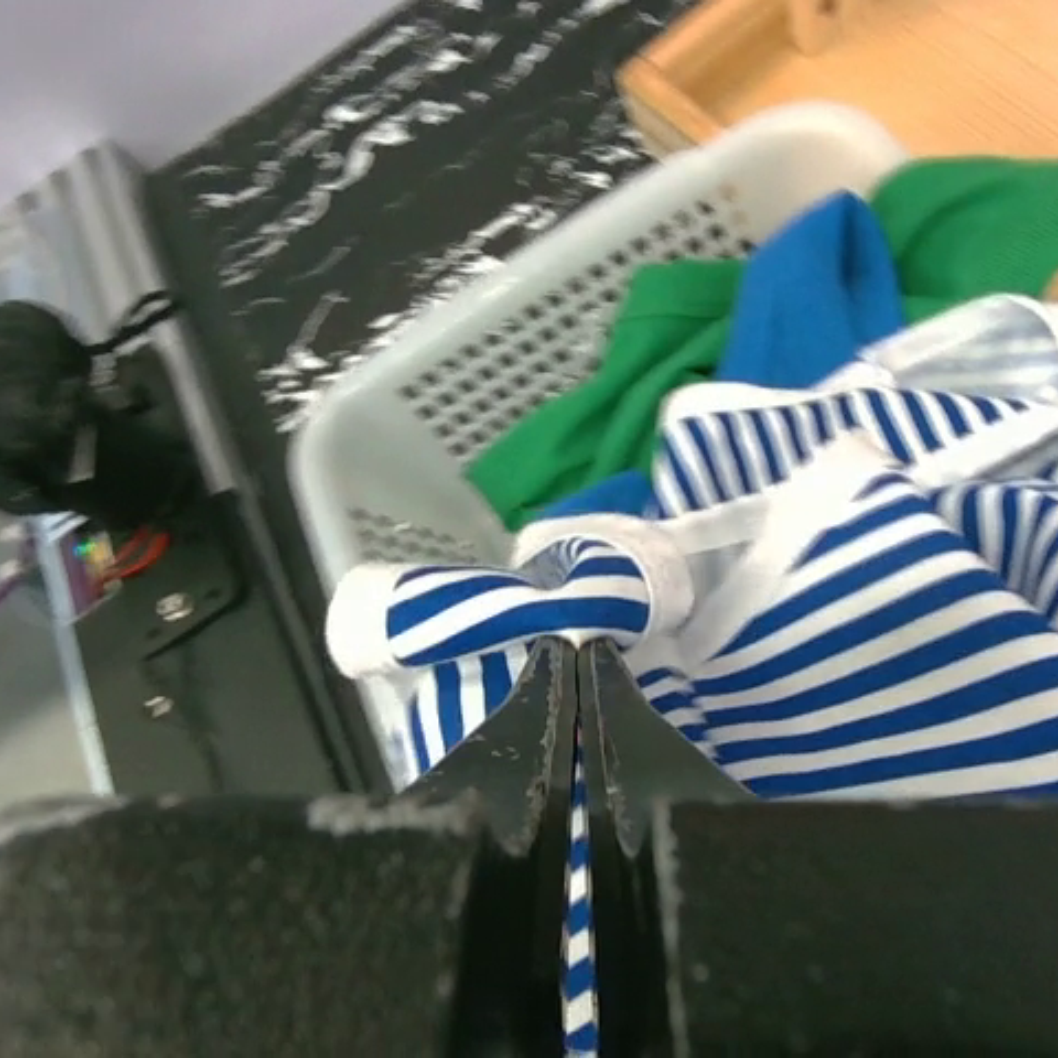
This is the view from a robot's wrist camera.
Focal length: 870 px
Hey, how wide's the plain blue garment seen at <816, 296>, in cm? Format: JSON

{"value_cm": 6.4}

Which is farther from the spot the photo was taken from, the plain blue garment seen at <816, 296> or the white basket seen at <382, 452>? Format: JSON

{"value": "white basket"}

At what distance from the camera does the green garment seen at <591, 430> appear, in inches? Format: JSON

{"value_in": 13.5}

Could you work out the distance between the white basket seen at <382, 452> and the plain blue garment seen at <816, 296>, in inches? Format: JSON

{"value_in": 7.4}

